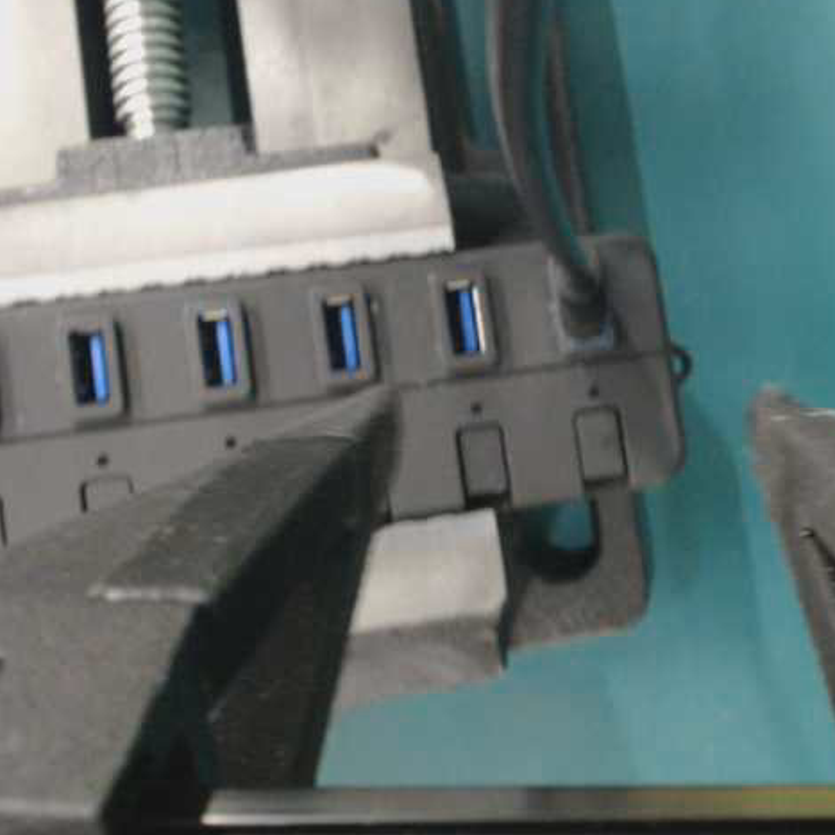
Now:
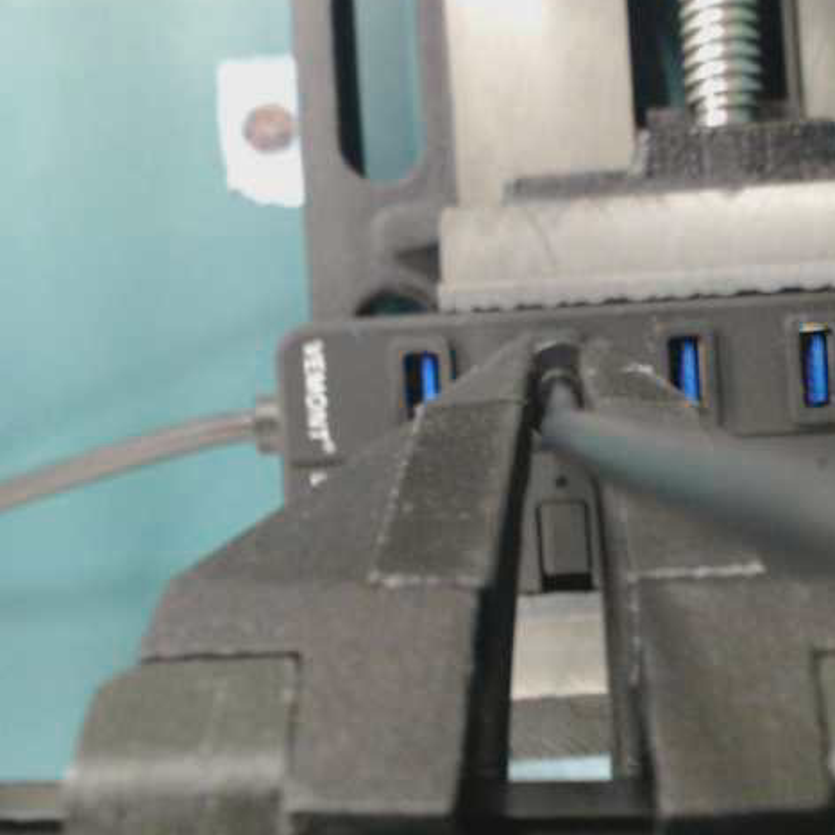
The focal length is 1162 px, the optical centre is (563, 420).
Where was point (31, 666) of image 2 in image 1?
out of view
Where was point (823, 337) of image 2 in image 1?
[226, 323]
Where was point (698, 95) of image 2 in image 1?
[126, 112]
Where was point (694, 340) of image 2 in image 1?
[98, 334]
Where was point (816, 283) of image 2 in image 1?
[217, 274]
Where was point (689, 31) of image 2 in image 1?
[115, 53]
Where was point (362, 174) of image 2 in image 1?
out of view
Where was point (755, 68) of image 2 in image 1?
[178, 86]
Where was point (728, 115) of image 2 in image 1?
[155, 128]
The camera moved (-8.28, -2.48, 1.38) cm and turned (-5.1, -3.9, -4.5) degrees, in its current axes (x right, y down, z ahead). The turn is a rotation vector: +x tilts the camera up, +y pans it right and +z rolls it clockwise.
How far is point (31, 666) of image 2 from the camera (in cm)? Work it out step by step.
In image 1: out of view, so can't triangulate
Depth ≈ 23.9 cm
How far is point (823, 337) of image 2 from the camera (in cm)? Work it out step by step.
In image 1: (226, 323)
Lens distortion: small
Corrected for the turn = (226, 323) rotated by (5.1, 3.9, 4.5) degrees = (319, 197)
Shift in x = 319 − 823 = -504 px
Pixels from centre = 319 − 563 = -244 px
Depth = (focal length × move right − pixels from centre × move ahead) / shift = (1162 × (-8.28) − (-244) × 1.38) / (-504) = (-9621.36 − (-336.72)) / (-504) = -9284.64 / (-504) = 18.4 cm
